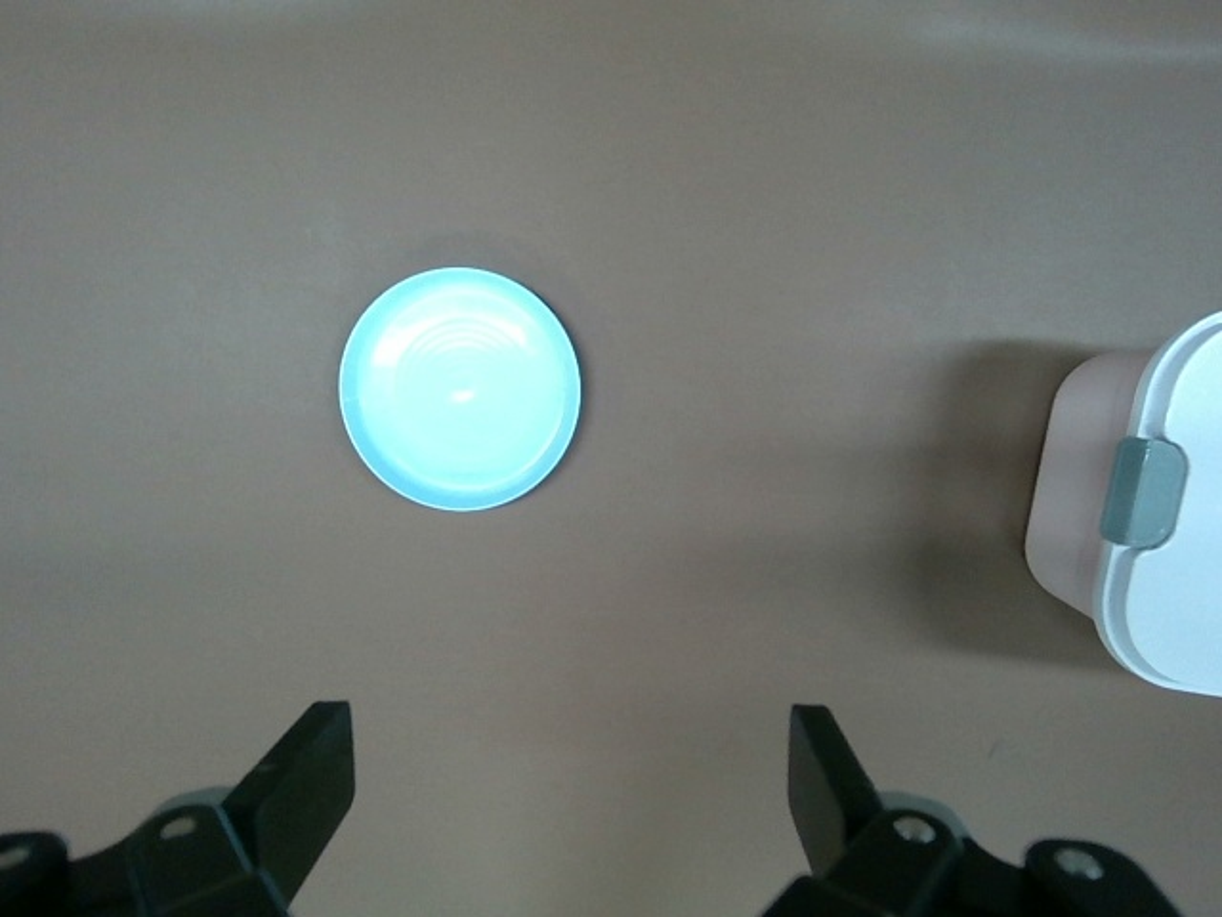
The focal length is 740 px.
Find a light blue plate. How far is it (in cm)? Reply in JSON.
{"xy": [461, 381], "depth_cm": 57.7}
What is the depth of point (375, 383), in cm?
57.5
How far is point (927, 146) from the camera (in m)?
0.56
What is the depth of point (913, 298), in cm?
57.7
